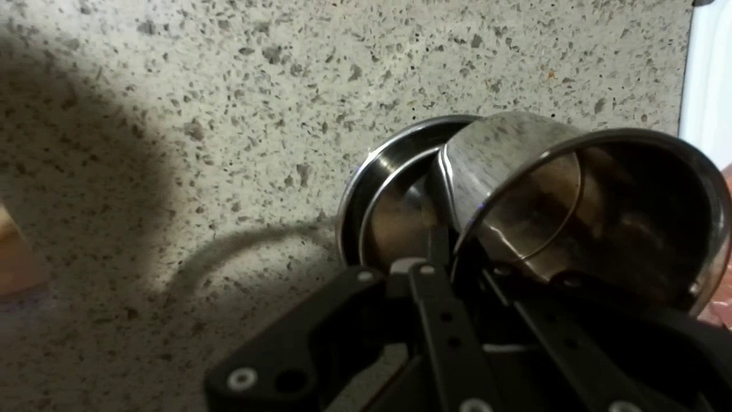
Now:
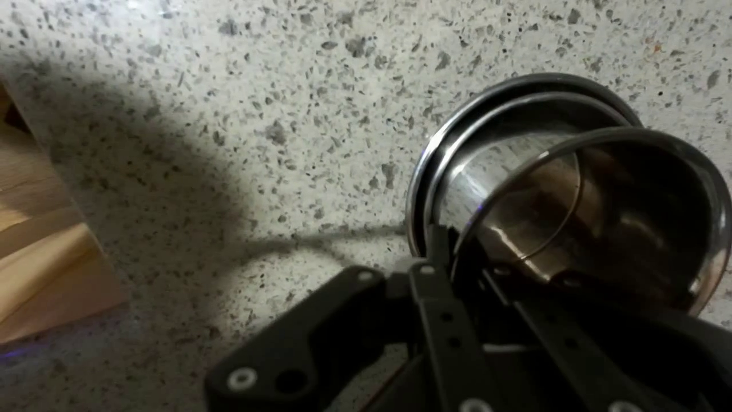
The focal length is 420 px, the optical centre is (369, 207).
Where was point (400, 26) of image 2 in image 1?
[315, 38]
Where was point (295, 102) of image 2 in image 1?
[213, 102]
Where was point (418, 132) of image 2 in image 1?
[332, 137]
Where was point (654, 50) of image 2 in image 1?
[548, 76]
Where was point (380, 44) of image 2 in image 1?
[295, 54]
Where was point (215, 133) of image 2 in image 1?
[133, 126]
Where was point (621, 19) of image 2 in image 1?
[519, 47]
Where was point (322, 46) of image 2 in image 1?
[240, 51]
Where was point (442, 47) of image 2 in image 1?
[354, 60]
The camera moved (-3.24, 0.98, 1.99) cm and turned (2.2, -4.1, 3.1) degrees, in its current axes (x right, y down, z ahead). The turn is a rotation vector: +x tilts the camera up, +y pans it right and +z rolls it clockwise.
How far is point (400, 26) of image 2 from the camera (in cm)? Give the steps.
Same point in image 1: (315, 38)
Lens distortion: small
Without the rotation = (315, 38) rotated by (-2.2, 4.1, -3.1) degrees = (337, 60)
Shift in x = 337 − 400 = -63 px
Pixels from centre = 337 − 369 = -32 px
Depth = (focal length × move right − pixels from centre × move ahead) ÷ shift = (420 × (-3.24) − (-32) × 1.99) ÷ (-63) = (-1360.8 − (-63.68)) ÷ (-63) = -1297.12 ÷ (-63) = 20.6 cm
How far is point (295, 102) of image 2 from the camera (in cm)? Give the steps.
Same point in image 1: (213, 102)
Lens distortion: small
Without the rotation = (213, 102) rotated by (-2.2, 4.1, -3.1) degrees = (243, 129)
Shift in x = 243 − 295 = -52 px
Pixels from centre = 243 − 369 = -126 px
Depth = (focal length × move right − pixels from centre × move ahead) ÷ shift = (420 × (-3.24) − (-126) × 1.99) ÷ (-52) = (-1360.8 − (-250.74)) ÷ (-52) = -1110.06 ÷ (-52) = 21.3 cm
